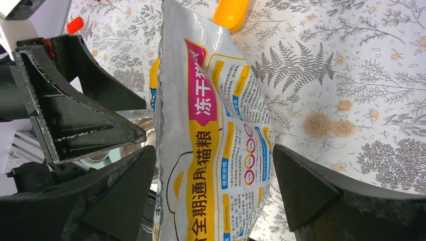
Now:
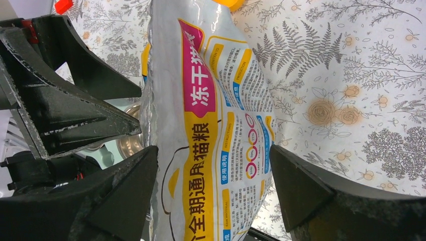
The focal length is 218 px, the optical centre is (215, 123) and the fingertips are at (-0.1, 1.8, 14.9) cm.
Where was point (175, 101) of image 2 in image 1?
[181, 109]
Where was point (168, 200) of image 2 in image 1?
[173, 200]
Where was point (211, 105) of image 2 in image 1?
[213, 115]
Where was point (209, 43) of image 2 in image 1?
[211, 60]
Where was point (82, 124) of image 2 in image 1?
[92, 131]
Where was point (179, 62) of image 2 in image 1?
[184, 75]
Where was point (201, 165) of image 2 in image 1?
[203, 170]
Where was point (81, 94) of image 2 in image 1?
[92, 103]
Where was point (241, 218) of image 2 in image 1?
[240, 223]
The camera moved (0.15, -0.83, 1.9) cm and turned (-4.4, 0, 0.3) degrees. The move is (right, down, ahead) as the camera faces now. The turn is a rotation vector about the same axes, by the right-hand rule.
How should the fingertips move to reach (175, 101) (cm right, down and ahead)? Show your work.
In image 1: (181, 109)
Lens distortion: small
Without the rotation = (181, 109) rotated by (4.4, 0, -0.3) degrees = (181, 92)
Disparity in y = 92 - 101 = -9 px, too small to triangulate
Depth ≈ 16.7 cm
Right of the camera = (x - centre x) · depth / focal length = (175 - 215) · 16.7 / 218 = -3.1 cm
Down from the camera = (y - centre y) · depth / focal length = (101 - 123) · 16.7 / 218 = -1.7 cm
From the fingertips = (right, down, depth) - fingertips = (-3.1, -1.7, 16.7) - (-0.1, 1.8, 14.9) = (-3.0, -3.5, 1.8) cm
If I closed now, would that point be between the fingertips? no
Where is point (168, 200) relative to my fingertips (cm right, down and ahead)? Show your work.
In image 1: (173, 200)
Lens distortion: small
Without the rotation = (173, 200) rotated by (4.4, 0, -0.3) degrees = (174, 182)
Disparity in y = 182 - 200 = -18 px
Pixels from centre = 182 - 123 = 59 px
Depth = (focal length · move down - pixels from centre · move ahead) / disparity = (218 · (-0.83) - 59 · 1.9) / (-18) = (-180.94 - 112.1) / (-18) = -293.04 / (-18) = 16.3 cm
Right of the camera = (x - centre x) · depth / focal length = (168 - 215) · 16.3 / 218 = -3.5 cm
Down from the camera = (y - centre y) · depth / focal length = (200 - 123) · 16.3 / 218 = 5.8 cm
From the fingertips = (right, down, depth) - fingertips = (-3.5, 5.8, 16.3) - (-0.1, 1.8, 14.9) = (-3.4, 4.0, 1.4) cm
If I closed now, would that point be between the fingertips? no
